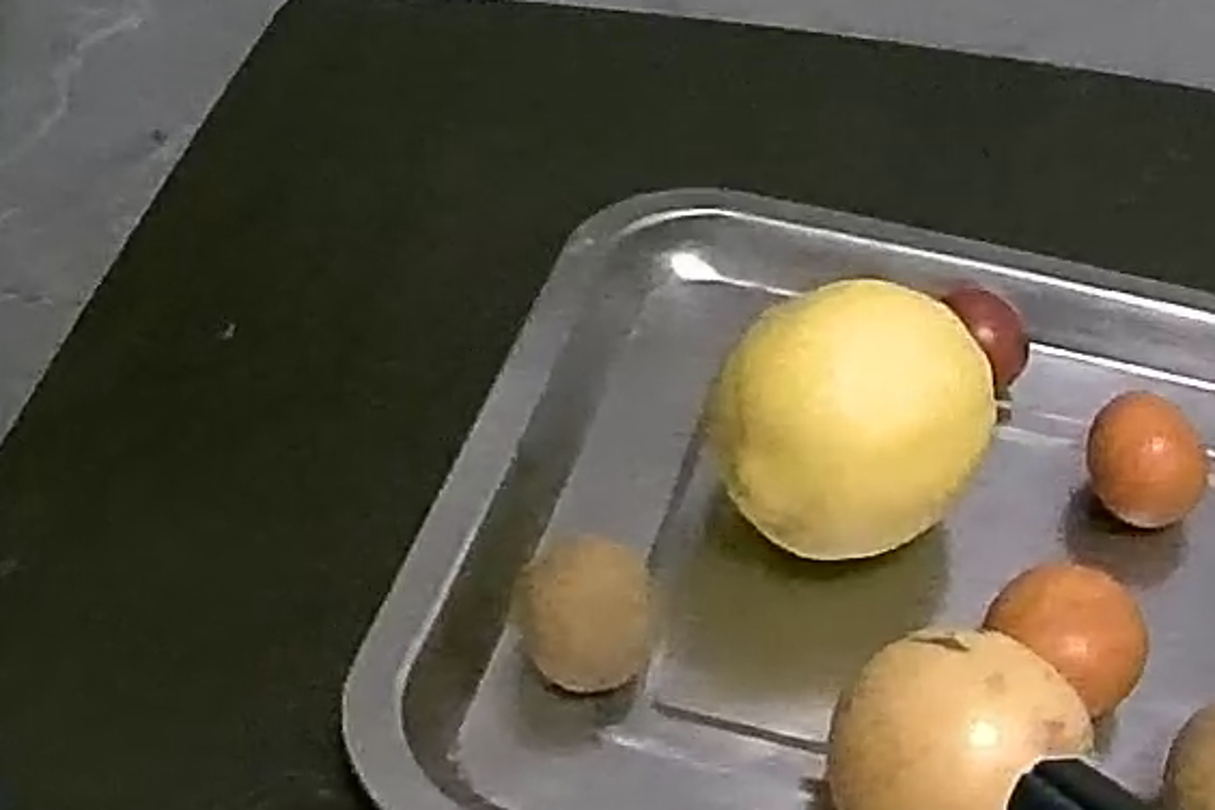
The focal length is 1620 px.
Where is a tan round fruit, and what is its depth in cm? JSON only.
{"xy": [946, 716], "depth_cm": 25.8}
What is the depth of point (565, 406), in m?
0.35
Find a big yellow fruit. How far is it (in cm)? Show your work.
Position in the image: (852, 425)
Endpoints: (719, 470), (990, 365)
Apparent size = √((990 - 719)² + (470 - 365)²) = 291 px
Actual size ≈ 5.8 cm
Depth = focal length × actual size / apparent size = 1620 × 5.8 / 291 = 32.3 cm
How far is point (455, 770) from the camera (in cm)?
29.1
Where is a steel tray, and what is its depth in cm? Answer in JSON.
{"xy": [671, 804], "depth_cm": 28.7}
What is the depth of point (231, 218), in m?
0.42
